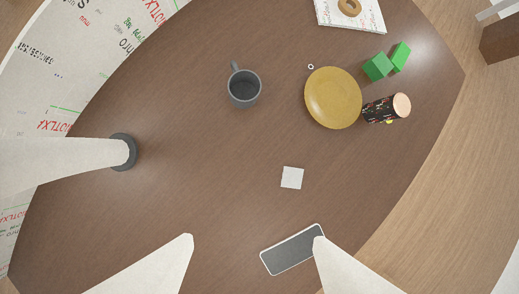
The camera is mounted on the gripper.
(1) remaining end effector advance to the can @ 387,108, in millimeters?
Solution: 309 mm
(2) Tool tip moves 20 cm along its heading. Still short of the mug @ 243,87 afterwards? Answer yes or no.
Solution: yes
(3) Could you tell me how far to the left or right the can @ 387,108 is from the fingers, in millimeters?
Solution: right 272 mm
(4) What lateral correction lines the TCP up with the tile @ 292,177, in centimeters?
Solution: right 7.7 cm
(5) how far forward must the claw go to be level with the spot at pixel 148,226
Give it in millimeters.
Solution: 317 mm
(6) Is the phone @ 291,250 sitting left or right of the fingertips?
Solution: right
